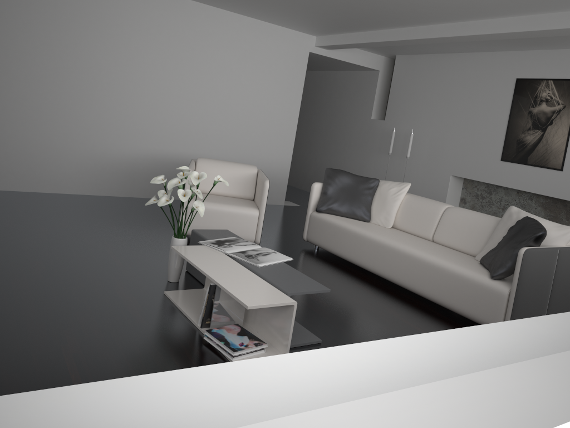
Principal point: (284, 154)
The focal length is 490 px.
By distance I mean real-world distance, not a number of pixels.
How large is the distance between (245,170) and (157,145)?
1576 millimetres

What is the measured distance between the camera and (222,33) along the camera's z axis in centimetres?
632

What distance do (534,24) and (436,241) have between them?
2.11 meters

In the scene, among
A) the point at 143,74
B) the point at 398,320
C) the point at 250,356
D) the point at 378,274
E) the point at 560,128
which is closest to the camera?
the point at 250,356

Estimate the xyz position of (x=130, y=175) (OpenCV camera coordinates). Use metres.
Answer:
(-1.87, 0.25, 5.95)

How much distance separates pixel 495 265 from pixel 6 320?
3.01 m

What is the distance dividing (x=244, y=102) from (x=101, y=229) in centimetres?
287

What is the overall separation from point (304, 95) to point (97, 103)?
4.69m

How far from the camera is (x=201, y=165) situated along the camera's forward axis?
4.99 m

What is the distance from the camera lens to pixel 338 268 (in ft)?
14.3

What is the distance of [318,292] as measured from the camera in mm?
2725

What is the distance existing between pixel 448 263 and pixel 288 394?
10.7ft

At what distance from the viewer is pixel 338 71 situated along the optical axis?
28.6 feet

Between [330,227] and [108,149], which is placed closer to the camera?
[330,227]

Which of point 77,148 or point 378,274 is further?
point 77,148

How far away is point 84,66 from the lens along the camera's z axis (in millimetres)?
5498

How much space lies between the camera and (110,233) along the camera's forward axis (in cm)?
428

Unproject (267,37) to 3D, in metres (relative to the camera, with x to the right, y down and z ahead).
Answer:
(-0.24, -1.61, 6.68)

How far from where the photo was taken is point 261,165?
692cm

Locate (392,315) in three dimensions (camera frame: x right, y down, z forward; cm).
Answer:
(75, 112, 341)

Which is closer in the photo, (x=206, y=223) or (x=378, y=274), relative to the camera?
(x=378, y=274)

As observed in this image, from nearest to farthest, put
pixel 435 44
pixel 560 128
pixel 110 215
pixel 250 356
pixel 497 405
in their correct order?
pixel 497 405 < pixel 250 356 < pixel 110 215 < pixel 560 128 < pixel 435 44

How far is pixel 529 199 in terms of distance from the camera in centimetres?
587
